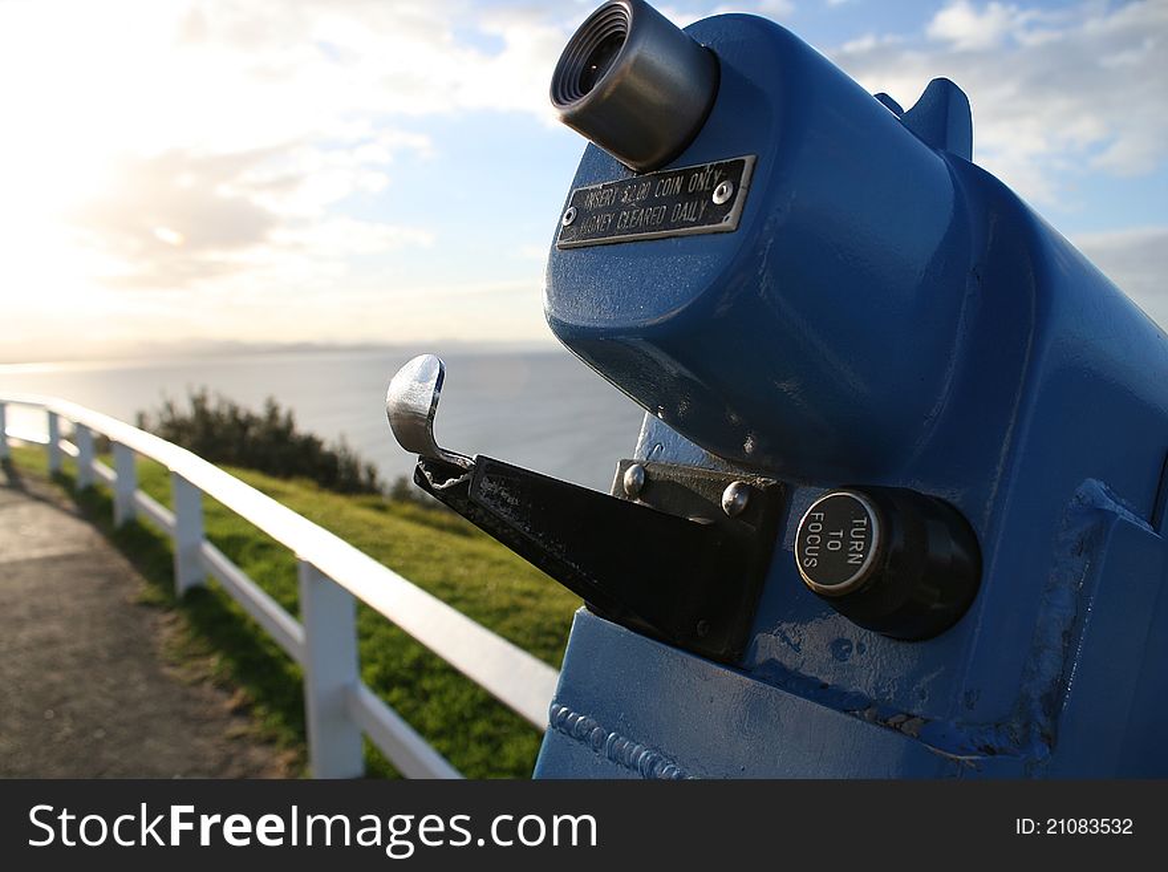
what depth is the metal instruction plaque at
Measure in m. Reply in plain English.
The depth is 0.657 m.
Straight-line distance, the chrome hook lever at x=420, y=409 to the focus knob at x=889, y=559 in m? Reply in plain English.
It's about 0.190 m.
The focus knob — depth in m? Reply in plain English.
Roughly 0.609 m.
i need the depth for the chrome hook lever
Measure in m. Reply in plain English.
About 0.651 m.
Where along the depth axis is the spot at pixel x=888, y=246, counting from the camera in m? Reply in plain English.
Somewhere near 0.633 m.
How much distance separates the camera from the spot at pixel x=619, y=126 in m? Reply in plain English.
About 0.644 m.
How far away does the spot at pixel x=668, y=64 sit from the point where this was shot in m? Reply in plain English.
I'd estimate 0.630 m.
